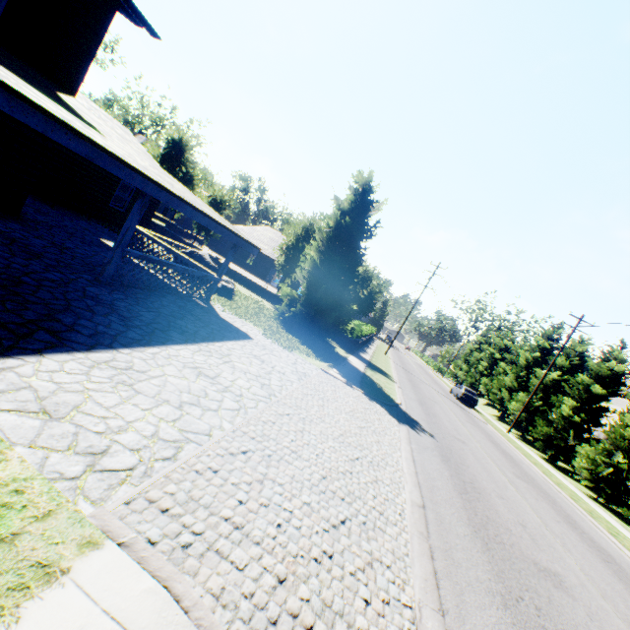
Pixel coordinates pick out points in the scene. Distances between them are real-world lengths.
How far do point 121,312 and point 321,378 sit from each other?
6.51 metres

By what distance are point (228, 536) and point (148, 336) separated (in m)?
4.79

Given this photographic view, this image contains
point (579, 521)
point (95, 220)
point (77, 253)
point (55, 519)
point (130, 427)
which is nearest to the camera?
point (55, 519)

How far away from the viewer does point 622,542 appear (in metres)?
11.9

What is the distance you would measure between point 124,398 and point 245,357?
4.50m

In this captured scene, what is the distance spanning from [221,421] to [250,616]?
9.35 ft

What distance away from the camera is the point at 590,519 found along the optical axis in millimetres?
13062

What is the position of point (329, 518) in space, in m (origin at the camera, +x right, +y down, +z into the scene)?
(0.19, 2.71, 4.21)

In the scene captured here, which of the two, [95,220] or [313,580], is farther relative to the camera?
[95,220]

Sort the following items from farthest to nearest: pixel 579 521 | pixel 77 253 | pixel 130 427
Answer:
pixel 579 521 > pixel 77 253 > pixel 130 427

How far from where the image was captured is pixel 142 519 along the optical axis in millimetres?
2879

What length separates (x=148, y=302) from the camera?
8.74m

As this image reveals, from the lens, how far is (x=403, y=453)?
832 centimetres

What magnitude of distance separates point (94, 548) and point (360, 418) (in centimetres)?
732

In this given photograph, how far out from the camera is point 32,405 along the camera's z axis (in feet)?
11.3

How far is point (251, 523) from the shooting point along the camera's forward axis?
3441 millimetres

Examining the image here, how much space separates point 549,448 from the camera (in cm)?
2388

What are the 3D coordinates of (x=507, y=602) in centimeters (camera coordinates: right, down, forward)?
(284, 425, 465)

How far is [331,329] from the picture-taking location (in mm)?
17062

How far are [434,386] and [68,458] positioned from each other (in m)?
34.7

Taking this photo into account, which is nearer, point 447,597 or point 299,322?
point 447,597

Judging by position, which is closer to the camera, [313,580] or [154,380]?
[313,580]

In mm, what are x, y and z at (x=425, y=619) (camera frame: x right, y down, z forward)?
(1245, 3425, 3541)
